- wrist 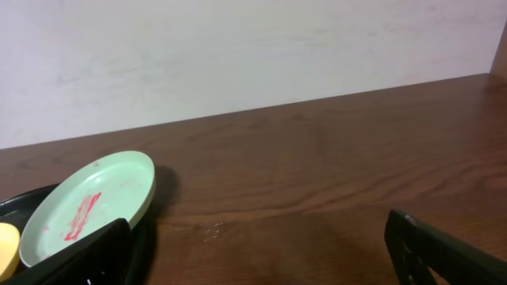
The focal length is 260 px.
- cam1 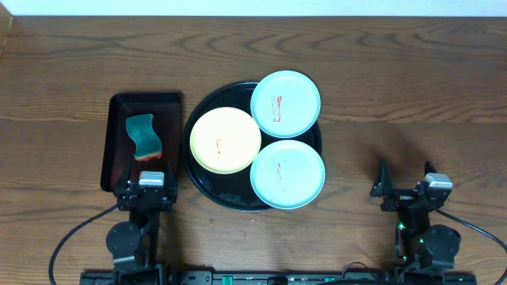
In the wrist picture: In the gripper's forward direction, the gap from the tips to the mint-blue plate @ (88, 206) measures 219 millimeters.
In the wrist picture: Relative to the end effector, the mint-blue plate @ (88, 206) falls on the left.
